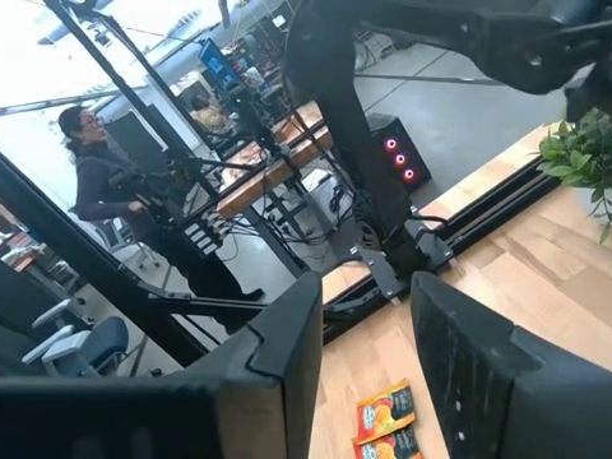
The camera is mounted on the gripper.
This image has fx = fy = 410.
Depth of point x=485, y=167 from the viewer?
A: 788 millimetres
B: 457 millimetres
A
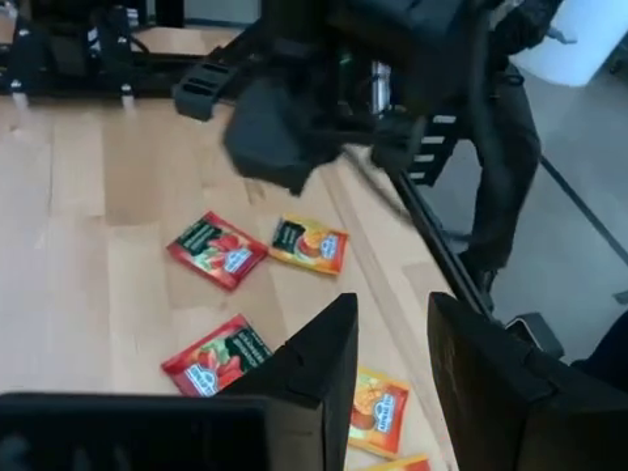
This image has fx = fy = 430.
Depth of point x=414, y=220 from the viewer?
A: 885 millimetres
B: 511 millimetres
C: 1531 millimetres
B
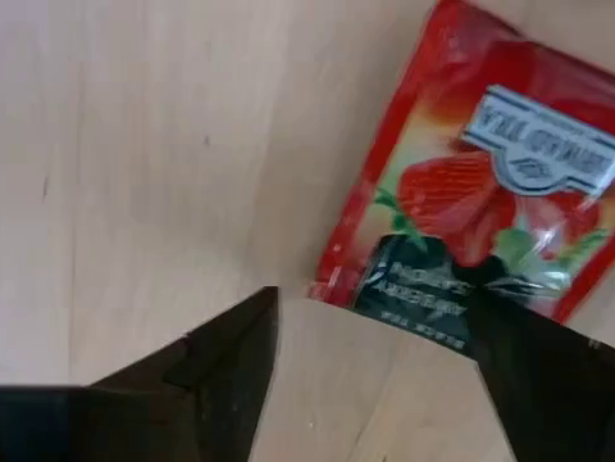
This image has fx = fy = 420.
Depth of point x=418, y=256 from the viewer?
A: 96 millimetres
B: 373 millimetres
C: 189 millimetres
A
